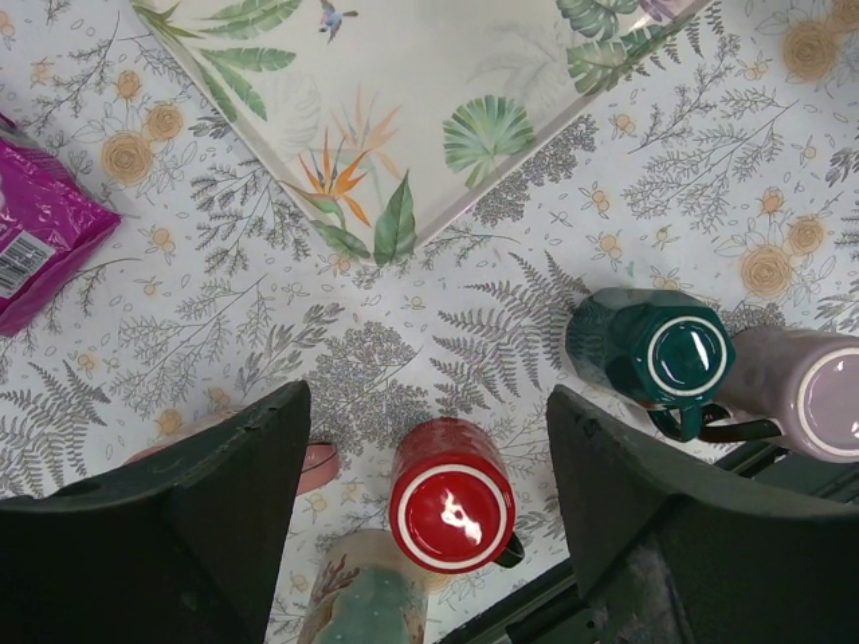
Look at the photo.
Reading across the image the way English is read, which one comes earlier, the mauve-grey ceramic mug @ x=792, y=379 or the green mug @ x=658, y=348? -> the green mug
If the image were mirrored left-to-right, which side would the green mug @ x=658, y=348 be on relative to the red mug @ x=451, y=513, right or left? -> left
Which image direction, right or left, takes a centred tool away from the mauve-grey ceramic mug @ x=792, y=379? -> left
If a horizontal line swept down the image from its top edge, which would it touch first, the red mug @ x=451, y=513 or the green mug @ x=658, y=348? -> the green mug
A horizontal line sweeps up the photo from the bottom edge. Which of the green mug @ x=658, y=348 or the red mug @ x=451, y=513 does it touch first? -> the red mug
